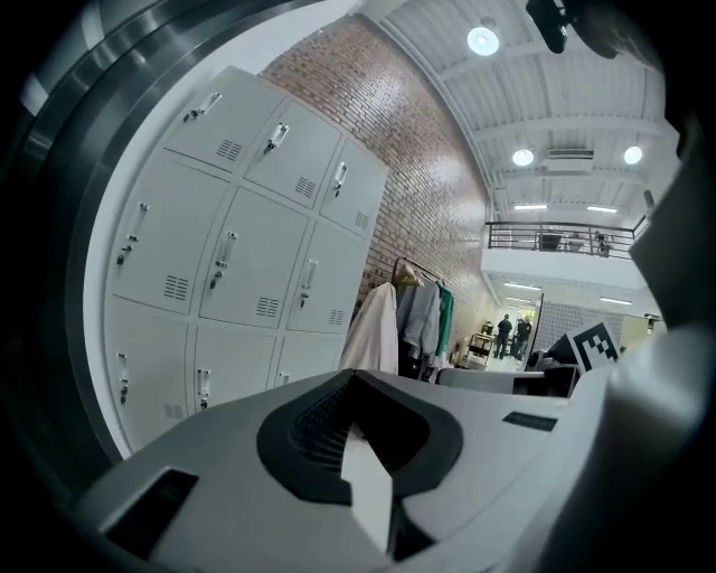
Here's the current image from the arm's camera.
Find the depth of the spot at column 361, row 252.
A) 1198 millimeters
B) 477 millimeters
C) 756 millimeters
C
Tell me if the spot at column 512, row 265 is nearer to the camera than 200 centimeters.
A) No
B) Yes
A
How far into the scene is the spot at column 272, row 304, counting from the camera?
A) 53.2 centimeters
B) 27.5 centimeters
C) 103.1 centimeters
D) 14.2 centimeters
A
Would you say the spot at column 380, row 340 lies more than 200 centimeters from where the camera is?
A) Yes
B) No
B
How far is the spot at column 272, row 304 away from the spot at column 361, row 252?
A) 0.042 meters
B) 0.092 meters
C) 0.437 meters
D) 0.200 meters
C
